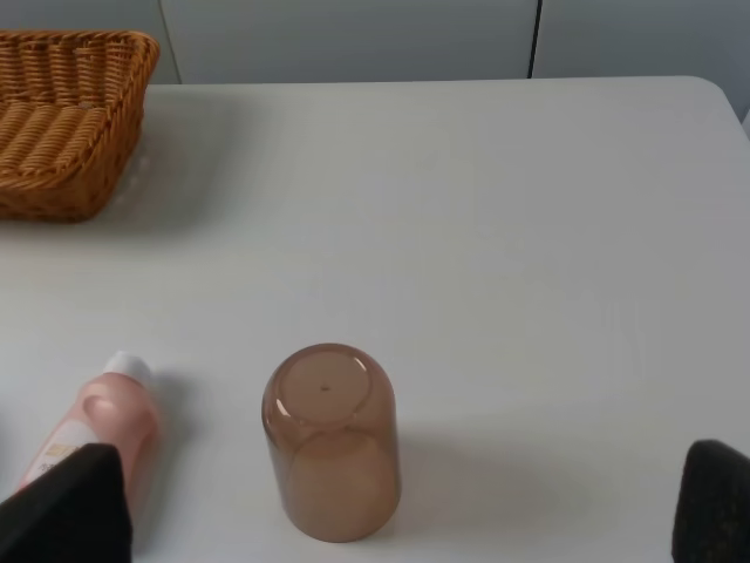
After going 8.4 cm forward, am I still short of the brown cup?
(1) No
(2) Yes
(2)

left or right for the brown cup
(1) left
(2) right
(1)

